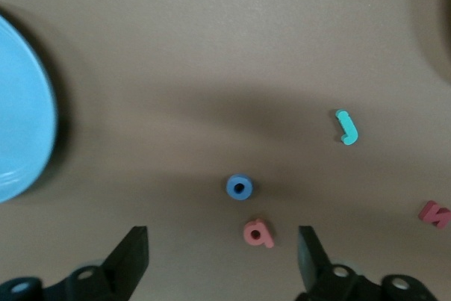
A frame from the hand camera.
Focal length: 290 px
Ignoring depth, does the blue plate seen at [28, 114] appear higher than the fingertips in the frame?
Yes.

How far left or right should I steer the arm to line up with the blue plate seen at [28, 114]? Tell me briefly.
My estimate is 18.5 centimeters to the left.

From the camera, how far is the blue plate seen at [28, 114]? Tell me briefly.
I'd say 26.4 centimeters.

